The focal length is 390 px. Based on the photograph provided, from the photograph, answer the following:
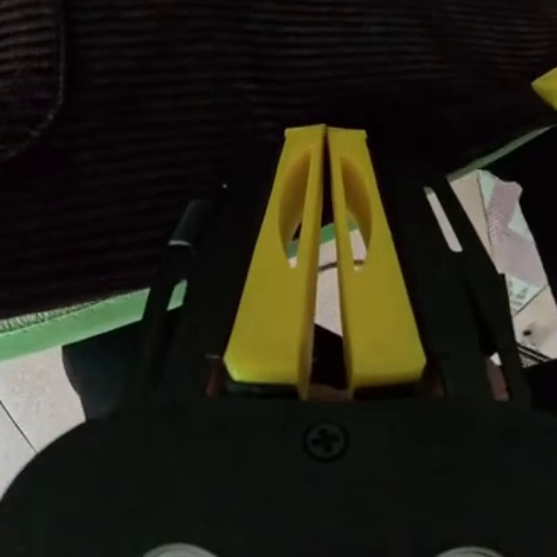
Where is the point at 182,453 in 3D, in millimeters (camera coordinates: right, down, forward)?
(-15, 27, 58)

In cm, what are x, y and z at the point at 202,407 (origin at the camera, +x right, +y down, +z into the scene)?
(-1.2, 2.1, 6.2)

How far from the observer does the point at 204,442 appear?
5.9 cm

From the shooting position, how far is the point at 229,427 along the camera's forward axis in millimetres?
60

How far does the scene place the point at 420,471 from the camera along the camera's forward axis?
0.05 m

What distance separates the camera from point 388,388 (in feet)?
0.23

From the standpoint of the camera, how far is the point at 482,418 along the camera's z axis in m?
0.06

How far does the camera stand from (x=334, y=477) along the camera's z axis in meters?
0.05

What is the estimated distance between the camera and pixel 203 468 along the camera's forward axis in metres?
0.06

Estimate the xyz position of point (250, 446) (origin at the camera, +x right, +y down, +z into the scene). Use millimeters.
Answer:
(-4, 25, 58)

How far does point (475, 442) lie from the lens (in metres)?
0.05

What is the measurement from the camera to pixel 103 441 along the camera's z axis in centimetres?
5.9

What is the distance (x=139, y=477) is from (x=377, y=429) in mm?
36
